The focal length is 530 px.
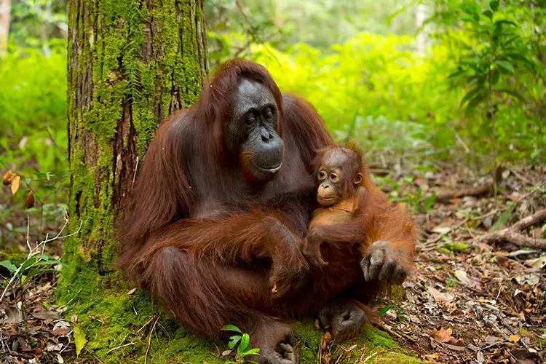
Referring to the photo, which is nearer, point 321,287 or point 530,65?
point 321,287

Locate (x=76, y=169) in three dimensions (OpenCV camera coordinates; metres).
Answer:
(-1.32, -0.08, 3.60)

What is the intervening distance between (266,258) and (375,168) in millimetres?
4360

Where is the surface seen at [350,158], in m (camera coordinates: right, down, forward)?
(0.49, -0.15, 3.39)

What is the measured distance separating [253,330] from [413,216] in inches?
109

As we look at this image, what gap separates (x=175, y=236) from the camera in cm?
314

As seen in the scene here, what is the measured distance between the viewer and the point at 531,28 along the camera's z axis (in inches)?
227

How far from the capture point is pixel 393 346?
3123 mm

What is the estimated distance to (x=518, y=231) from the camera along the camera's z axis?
15.3ft

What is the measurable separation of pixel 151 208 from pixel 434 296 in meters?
2.14

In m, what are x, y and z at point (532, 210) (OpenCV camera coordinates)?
(2.33, 0.25, 4.80)

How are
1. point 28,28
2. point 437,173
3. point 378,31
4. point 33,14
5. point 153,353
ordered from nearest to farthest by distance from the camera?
point 153,353, point 437,173, point 33,14, point 28,28, point 378,31

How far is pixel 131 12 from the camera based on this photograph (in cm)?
351

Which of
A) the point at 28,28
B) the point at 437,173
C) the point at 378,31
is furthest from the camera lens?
the point at 378,31

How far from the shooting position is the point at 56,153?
256 inches

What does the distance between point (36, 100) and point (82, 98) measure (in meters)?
4.24

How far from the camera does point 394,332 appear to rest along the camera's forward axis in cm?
329

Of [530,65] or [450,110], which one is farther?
[450,110]

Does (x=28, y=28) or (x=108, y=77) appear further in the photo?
(x=28, y=28)

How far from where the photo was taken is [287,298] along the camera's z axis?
3172 mm

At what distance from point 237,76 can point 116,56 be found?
89 cm

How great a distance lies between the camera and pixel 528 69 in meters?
5.23

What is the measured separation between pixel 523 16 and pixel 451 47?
4.37 feet
